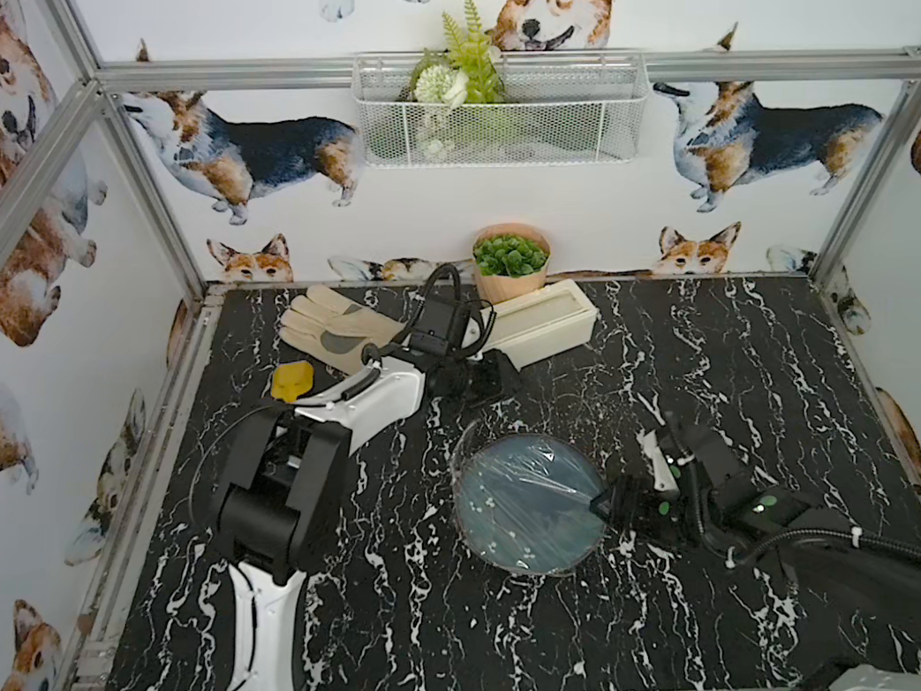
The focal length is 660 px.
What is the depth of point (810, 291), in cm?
124.8
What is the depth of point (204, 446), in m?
1.023
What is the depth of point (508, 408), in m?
1.064
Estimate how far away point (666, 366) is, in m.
1.123
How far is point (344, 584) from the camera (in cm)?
88.2
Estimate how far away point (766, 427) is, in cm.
103.7
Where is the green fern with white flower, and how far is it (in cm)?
(461, 69), 83.6 cm
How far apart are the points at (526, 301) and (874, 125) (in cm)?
61.5
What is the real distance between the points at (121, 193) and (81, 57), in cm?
20.9
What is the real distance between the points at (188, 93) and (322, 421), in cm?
67.2
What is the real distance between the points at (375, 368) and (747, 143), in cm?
74.7
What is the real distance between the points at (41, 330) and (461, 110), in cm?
59.6
